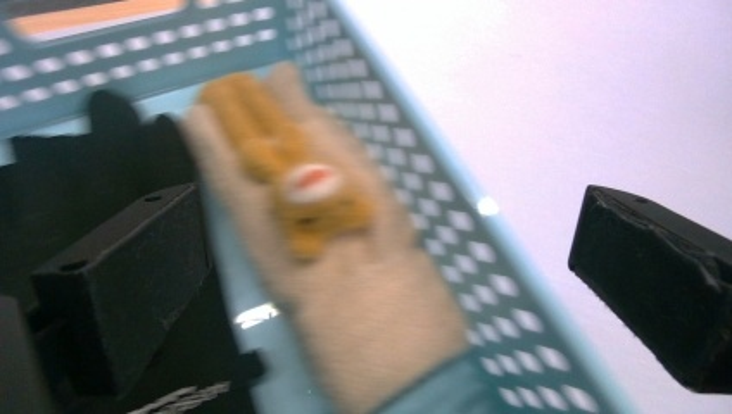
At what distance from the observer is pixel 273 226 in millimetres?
185

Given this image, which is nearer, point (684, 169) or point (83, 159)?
point (83, 159)

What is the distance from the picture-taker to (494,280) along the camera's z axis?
0.148 metres

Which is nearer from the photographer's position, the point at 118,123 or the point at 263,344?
the point at 263,344

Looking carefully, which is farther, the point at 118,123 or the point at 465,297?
the point at 118,123

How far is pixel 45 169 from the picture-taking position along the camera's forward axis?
0.170 m

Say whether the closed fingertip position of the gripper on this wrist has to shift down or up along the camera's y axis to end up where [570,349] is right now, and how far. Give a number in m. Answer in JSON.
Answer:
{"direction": "down", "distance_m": 0.042}

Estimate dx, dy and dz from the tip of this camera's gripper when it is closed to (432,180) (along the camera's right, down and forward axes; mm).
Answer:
(19, -18, 50)

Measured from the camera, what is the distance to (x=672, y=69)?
1.067 ft

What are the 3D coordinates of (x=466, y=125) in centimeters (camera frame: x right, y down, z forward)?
(7.3, -5.8, 26.6)

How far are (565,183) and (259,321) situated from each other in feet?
0.706

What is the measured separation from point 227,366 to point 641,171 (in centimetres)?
29.9

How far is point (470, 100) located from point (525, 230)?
0.345 ft

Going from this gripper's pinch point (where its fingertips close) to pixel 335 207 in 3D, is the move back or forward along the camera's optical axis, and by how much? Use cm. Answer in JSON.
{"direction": "forward", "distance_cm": 6.8}

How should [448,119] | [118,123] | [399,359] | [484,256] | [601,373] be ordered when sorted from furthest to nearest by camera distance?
1. [448,119]
2. [118,123]
3. [399,359]
4. [484,256]
5. [601,373]

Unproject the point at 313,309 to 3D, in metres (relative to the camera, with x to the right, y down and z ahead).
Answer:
(-0.024, 0.049, 0.177)

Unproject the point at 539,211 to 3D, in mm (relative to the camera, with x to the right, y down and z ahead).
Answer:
(114, 3, 242)

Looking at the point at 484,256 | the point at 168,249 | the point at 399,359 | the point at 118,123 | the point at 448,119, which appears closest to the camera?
the point at 168,249

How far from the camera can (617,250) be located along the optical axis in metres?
0.067

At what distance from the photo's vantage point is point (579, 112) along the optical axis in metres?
0.288

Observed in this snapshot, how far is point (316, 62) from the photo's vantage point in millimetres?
226

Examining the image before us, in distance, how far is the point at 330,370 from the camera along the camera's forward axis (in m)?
0.169

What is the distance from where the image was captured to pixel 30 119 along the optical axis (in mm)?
215

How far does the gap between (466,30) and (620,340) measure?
255 millimetres

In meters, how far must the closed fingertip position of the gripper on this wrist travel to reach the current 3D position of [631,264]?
0.060

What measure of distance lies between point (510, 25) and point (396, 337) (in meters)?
0.289

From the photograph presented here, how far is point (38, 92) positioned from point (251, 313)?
0.174 meters
